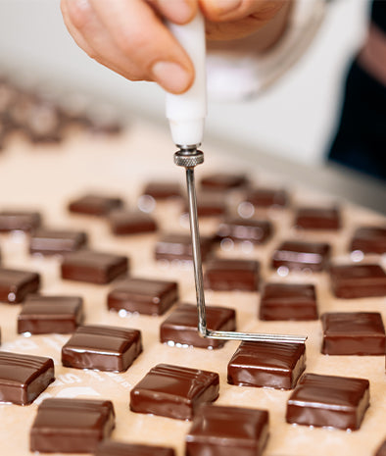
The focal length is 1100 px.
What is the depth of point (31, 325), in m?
0.452
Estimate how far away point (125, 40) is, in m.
0.350
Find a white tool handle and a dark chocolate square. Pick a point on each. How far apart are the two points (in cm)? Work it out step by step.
White tool handle: pixel (196, 95), depth: about 36.5 cm
Dark chocolate square: pixel (173, 391), depth: about 38.5 cm
Gap in the image plane: about 10.1 cm
Depth gap = 38.5 - 36.5 = 2.0 cm
Total distance = sqrt(gap in the image plane^2 + depth gap^2) = sqrt(10.1^2 + 2.0^2) = 10.3 cm
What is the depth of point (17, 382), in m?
0.394
